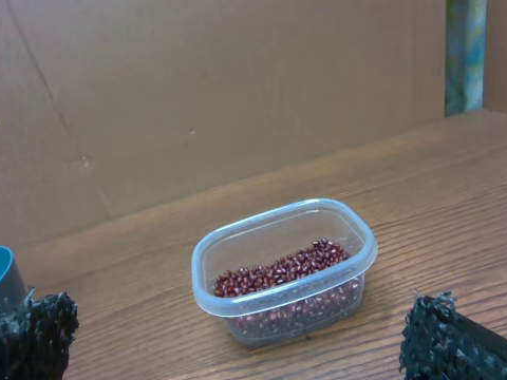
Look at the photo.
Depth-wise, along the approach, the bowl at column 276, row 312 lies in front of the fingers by 140 millimeters.
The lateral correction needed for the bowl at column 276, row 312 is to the right.
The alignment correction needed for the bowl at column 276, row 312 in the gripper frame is 25 millimeters to the right and 137 millimeters down.
